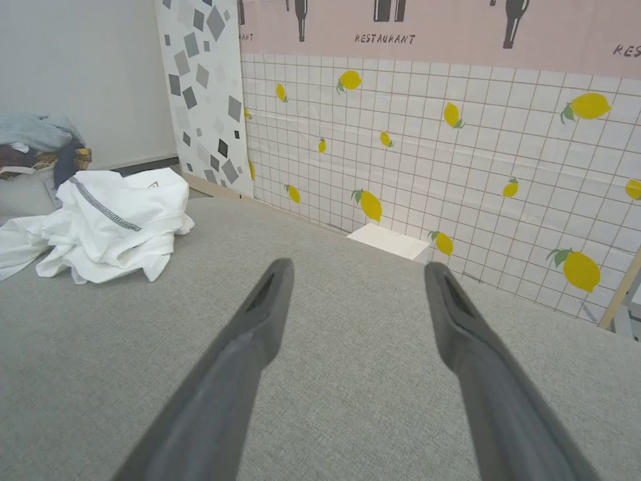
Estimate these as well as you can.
Of the point at [287, 131] and the point at [458, 35], which lies nearer to the camera? Reply in plain English. Between the point at [287, 131] and the point at [458, 35], the one that comes first in depth is the point at [458, 35].
Please determine whether the point at [380, 351] is closer to the camera than the point at [165, 39]. Yes
Which is closer to the camera if you compare the point at [84, 391] and the point at [79, 442]? Reply in plain English. Looking at the point at [84, 391] and the point at [79, 442], what sits nearer the lens is the point at [79, 442].
From the camera, how far is the point at [123, 281]? Reply in plain English. From the lens, the point at [123, 281] is about 39.3 centimeters away.
